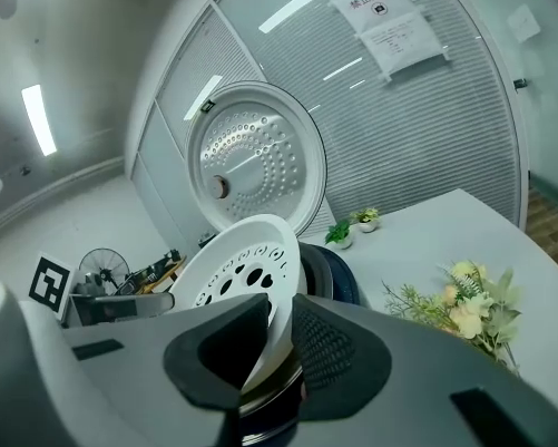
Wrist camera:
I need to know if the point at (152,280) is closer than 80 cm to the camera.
no

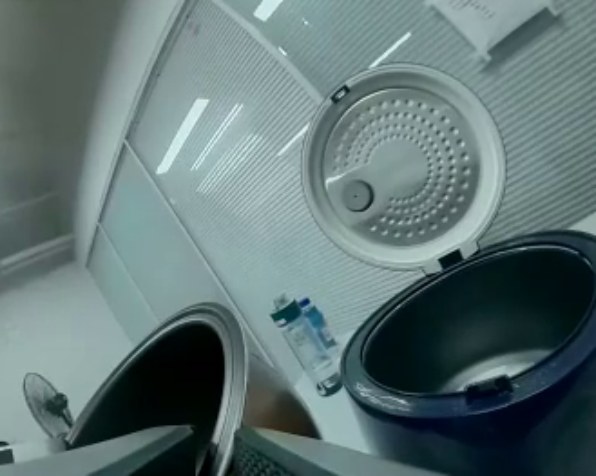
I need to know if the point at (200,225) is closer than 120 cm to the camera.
no

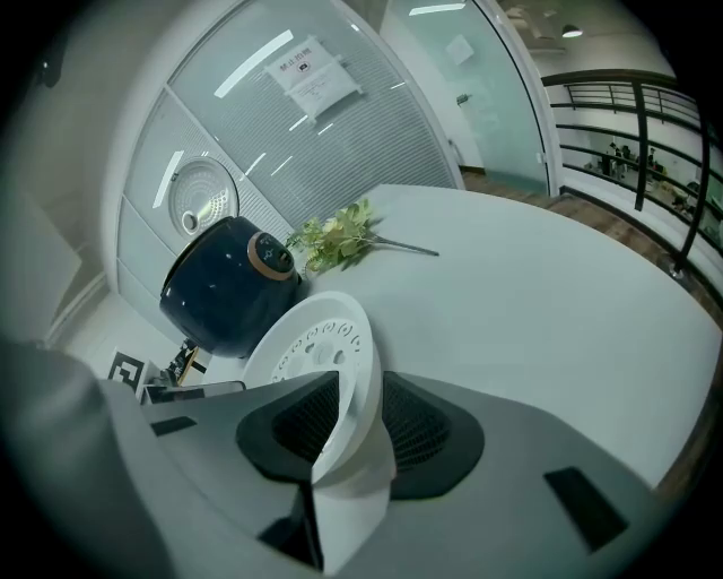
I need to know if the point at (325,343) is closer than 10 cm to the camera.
no

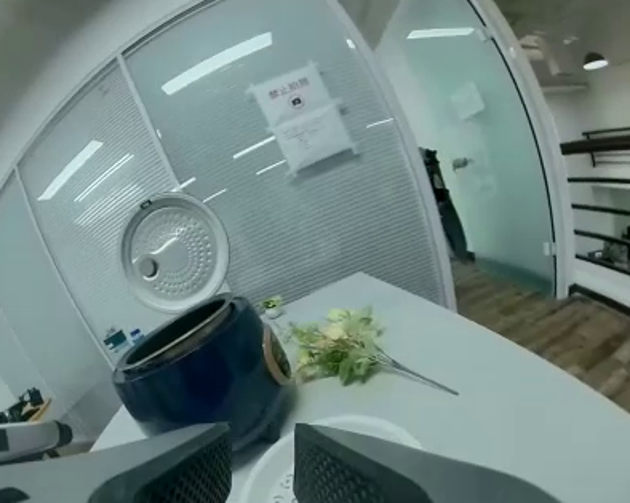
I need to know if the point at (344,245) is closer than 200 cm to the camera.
yes

